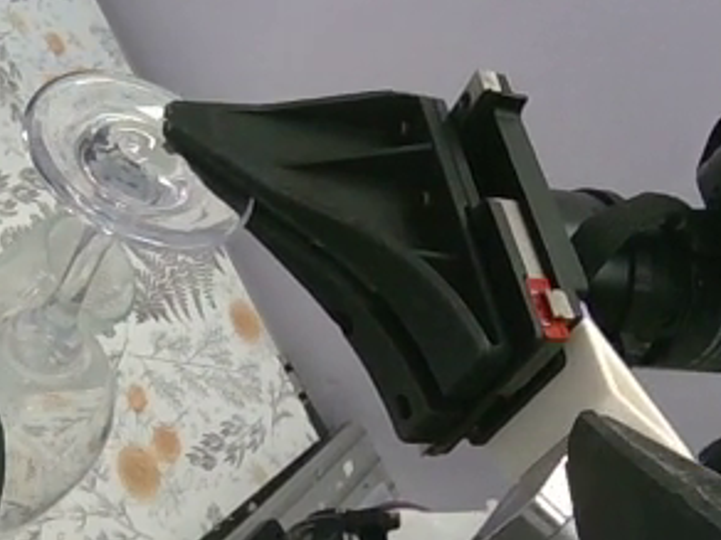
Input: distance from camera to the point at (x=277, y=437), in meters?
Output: 0.805 m
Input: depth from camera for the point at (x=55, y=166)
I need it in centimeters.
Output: 25.6 cm
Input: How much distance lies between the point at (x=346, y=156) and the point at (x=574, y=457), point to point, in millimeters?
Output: 161 mm
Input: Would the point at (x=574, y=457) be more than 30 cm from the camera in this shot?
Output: Nope
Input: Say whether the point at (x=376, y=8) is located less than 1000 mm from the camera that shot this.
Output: Yep
